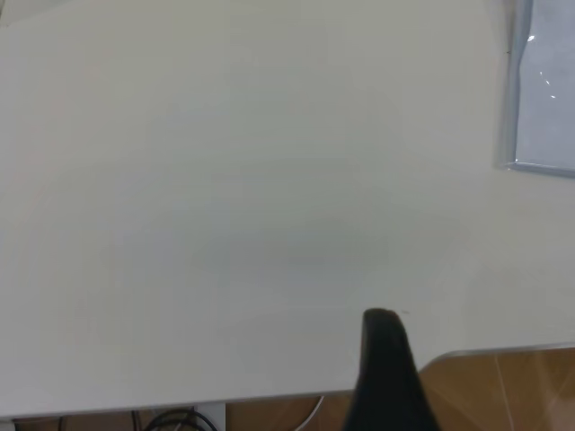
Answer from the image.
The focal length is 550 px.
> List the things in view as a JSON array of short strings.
["white tabletop", "shiny greyish plastic item", "dark gripper finger", "black cables", "white cable", "brown floor"]
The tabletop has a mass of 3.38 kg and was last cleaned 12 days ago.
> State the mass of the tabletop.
3.38 kg
> What's the depth to the bag near 544,89? Tell me briefly.
The depth is 56.2 cm.
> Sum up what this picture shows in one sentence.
A mostly empty white tabletop is seen from above, with a shiny greyish plastic item at its right side, a dark gripper finger at the bottom, and a brown floor with cables beyond the edge.
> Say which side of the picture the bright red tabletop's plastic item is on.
Right side, but the tabletop is white.
